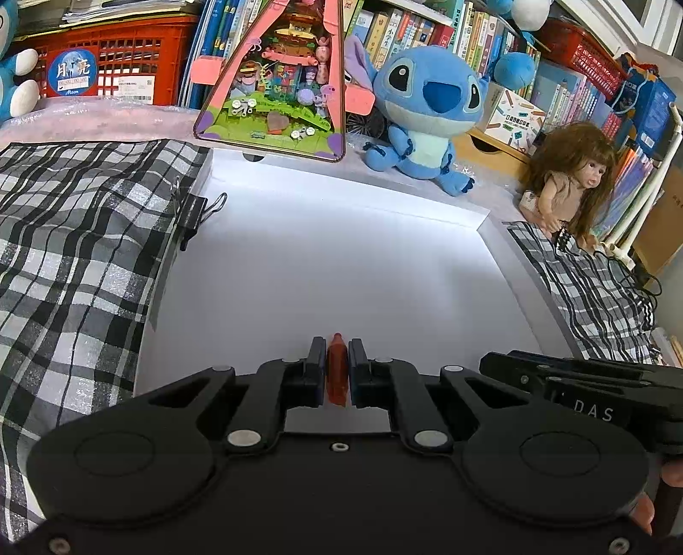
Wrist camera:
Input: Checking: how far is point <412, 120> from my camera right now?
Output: 0.356m.
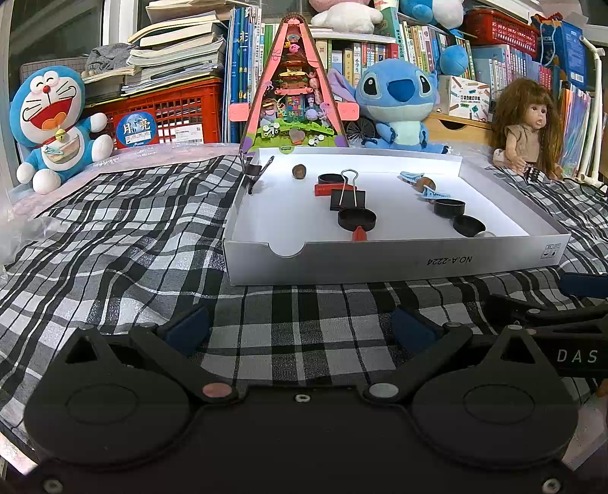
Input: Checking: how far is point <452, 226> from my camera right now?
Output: 0.244m.
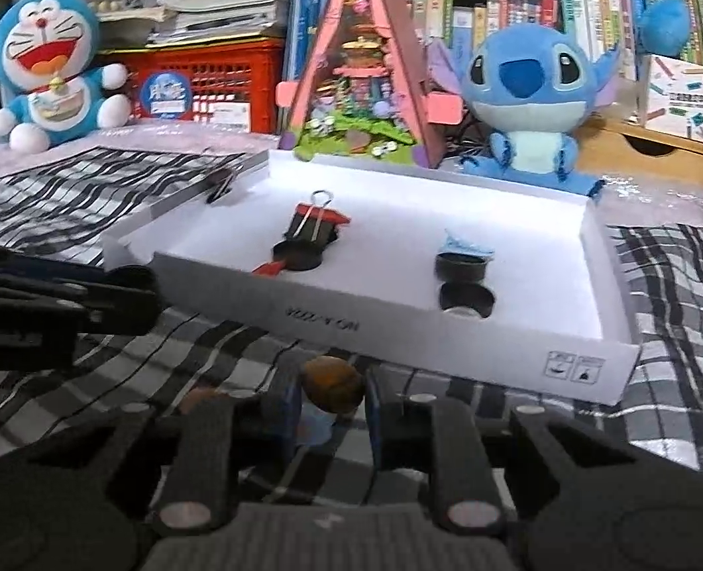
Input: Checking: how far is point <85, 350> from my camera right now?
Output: 0.226m.
